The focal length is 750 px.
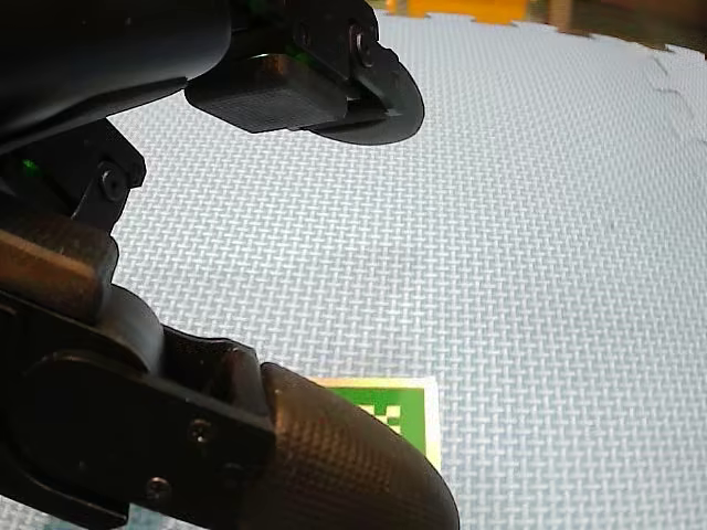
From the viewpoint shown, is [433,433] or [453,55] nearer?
[433,433]

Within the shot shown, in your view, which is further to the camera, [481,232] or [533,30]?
[533,30]

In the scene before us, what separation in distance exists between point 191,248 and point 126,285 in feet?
0.10

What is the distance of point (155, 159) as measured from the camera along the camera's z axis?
32.9 cm

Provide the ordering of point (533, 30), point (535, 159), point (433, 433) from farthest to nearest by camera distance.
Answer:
point (533, 30)
point (535, 159)
point (433, 433)

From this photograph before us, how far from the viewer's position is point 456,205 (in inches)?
11.53

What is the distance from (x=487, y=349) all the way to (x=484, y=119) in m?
0.16

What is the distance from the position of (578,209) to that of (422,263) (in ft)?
0.26

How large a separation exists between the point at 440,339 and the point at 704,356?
98 millimetres

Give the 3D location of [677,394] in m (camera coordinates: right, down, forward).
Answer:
(0.123, 0.030, 0.212)

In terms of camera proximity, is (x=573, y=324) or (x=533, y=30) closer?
(x=573, y=324)

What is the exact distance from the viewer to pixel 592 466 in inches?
7.66

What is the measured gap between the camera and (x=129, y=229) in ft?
0.95

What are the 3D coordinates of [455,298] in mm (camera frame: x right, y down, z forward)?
(53, -1, 251)

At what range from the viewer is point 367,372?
227mm

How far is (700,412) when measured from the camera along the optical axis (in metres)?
0.20

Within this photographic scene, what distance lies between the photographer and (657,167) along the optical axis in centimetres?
31.7

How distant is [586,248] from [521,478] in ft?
0.37

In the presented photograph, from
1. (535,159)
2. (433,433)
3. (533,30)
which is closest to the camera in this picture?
(433,433)

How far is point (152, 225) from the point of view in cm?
28.9

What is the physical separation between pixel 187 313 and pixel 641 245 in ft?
0.58

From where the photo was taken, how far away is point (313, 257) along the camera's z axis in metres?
0.27

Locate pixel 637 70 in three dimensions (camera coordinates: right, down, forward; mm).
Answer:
(217, -149, 408)
